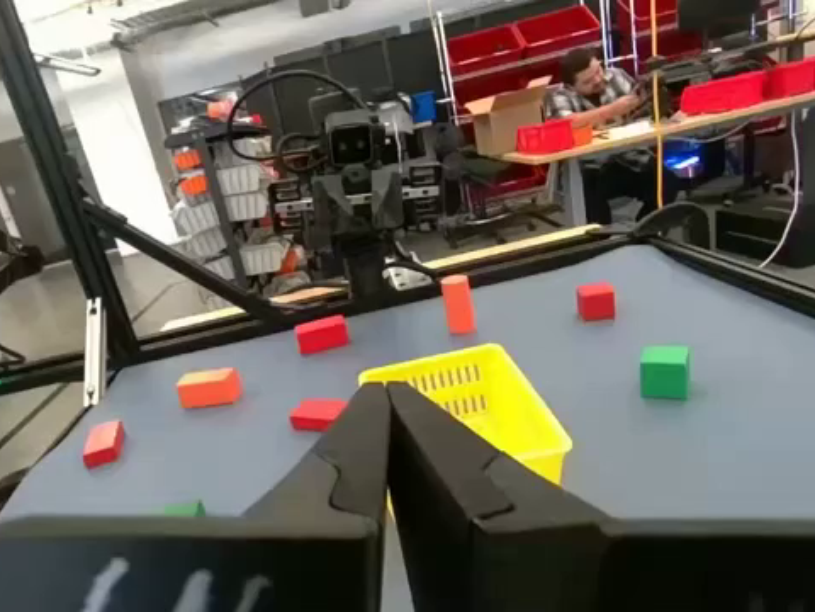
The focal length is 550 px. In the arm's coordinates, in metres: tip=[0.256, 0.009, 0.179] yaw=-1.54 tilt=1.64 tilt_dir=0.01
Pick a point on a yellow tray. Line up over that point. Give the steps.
Yellow tray: at (472, 379)
Going straight down, the gripper lands: below the picture
Gap right in the picture ≈ 0.068 m
Gap up in the picture ≈ 0.302 m
Picture right, in the arm's axes = (cos(yaw), sin(yaw)) = (cos(-1.54), sin(-1.54)) = (0.031, -1.000)
Picture up, in the arm's axes = (-sin(yaw), cos(yaw)) = (1.000, 0.031)
Move = gap right · picture right + gap up · picture up = 0.068 · (0.031, -1.000) + 0.302 · (1.000, 0.031) = (0.304, -0.059) m
Target = tip + move = (0.256, 0.009) + (0.304, -0.059) = (0.560, -0.050) m
Distance to move = √(0.304² + (-0.059)²) = 0.310 m
Lined up before moving (within 0.02 m)? 0.310 ≥ 0.02, so no
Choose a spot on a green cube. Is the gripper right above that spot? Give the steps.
Green cube: at (664, 359)
Going straight down, the gripper lands: below the picture
Gap right in the picture ≈ 0.206 m
Gap up in the picture ≈ 0.277 m
Picture right, in the arm's axes = (cos(yaw), sin(yaw)) = (cos(-1.54), sin(-1.54)) = (0.031, -1.000)
Picture up, in the arm's axes = (-sin(yaw), cos(yaw)) = (1.000, 0.031)
Move = gap right · picture right + gap up · picture up = 0.206 · (0.031, -1.000) + 0.277 · (1.000, 0.031) = (0.283, -0.197) m
Target = tip + move = (0.256, 0.009) + (0.283, -0.197) = (0.539, -0.188) m
Distance to move = √(0.283² + (-0.197)²) = 0.345 m
Lined up (within 0.02 m)? 0.345 ≥ 0.02, so no
